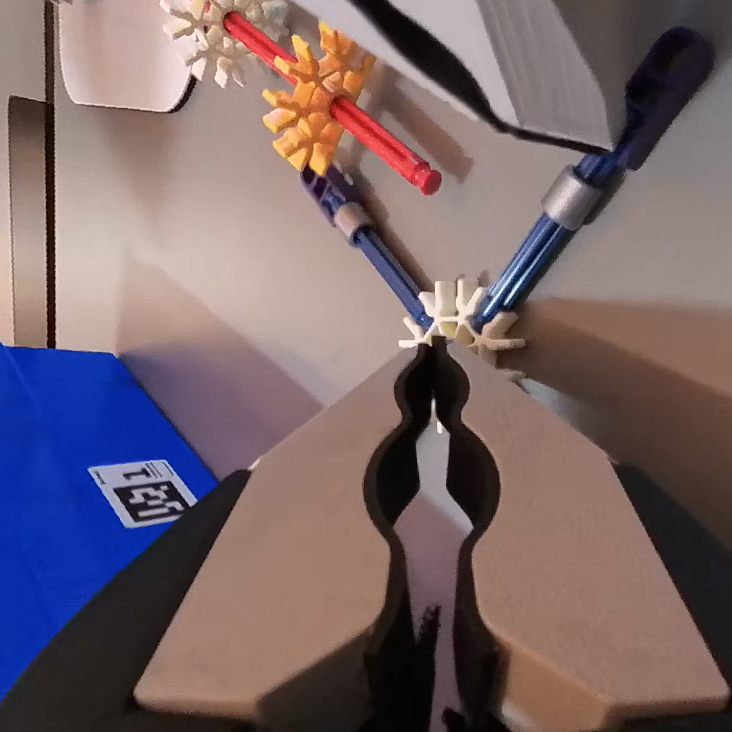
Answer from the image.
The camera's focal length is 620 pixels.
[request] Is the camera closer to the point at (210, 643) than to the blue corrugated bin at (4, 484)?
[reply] Yes.
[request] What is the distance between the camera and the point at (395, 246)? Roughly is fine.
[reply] I'd say 17 cm.
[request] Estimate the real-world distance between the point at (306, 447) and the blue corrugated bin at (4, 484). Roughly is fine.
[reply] 17 cm
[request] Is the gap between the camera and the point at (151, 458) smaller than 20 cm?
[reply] No.
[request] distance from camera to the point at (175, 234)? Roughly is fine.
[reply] Maybe 28 cm.
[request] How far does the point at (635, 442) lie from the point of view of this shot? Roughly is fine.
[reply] Roughly 12 cm from the viewpoint.
